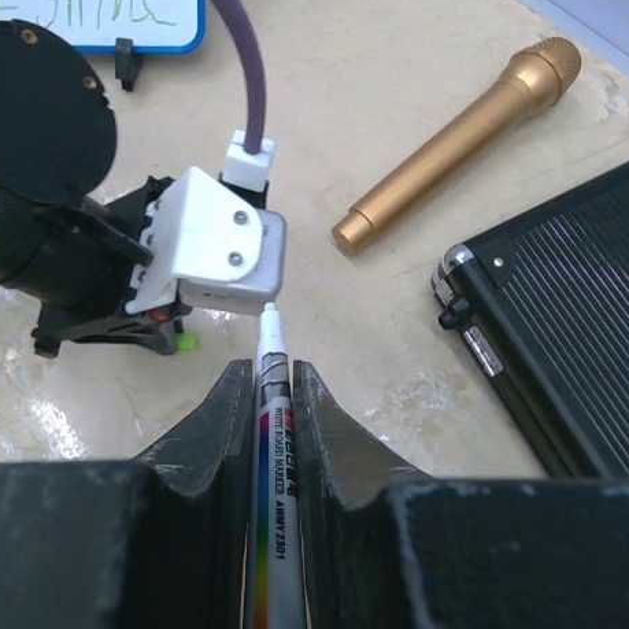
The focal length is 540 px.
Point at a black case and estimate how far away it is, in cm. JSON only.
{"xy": [574, 300], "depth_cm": 31.4}
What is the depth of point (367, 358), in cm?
37.4
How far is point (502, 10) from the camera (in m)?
0.466
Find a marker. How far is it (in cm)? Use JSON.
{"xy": [276, 591], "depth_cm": 9.2}
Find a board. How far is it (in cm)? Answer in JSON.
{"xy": [154, 8], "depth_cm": 42.5}
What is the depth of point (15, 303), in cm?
39.7
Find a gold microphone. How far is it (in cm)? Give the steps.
Location: (540, 73)
Edges: (348, 253), (572, 44)
Size in pixels = sqrt((572 - 348)^2 + (253 - 44)^2) = 306 px
Physical size: about 23.2 cm
Distance from the camera = focal length * physical size / size in pixels = 540 * 23.2 / 306 = 40.9 cm
